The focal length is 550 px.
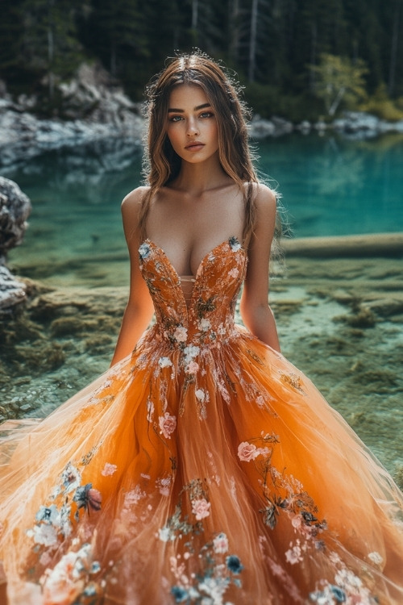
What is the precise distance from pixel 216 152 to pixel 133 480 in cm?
126

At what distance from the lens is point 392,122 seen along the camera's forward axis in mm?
34969

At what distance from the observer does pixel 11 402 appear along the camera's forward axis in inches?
120

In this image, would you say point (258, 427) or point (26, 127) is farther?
point (26, 127)

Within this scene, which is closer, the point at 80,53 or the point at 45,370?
the point at 45,370

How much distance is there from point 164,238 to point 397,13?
5179cm

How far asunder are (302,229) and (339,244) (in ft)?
6.50

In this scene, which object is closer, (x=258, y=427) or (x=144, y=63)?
(x=258, y=427)

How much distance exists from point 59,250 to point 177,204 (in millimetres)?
4895

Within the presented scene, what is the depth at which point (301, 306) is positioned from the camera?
4711mm

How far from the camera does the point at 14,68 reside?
23938 millimetres

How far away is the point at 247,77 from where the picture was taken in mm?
34844

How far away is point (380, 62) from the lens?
43156mm

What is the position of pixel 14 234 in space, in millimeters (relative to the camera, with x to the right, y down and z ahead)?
(-1639, -598, 4875)

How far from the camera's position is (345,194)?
12.0 metres

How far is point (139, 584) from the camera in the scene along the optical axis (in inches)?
58.5

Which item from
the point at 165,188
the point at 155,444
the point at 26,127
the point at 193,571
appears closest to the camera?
the point at 193,571

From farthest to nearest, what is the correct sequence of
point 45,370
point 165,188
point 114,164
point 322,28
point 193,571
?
point 322,28 → point 114,164 → point 45,370 → point 165,188 → point 193,571

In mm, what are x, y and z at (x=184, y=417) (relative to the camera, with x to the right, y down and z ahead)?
(-56, 389, 1879)

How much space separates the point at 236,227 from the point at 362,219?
8086 mm

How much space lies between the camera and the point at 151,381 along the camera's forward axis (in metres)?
2.00

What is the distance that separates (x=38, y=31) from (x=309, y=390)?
2620cm

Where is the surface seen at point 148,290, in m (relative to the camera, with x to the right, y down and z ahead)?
(-0.23, -0.05, 2.37)
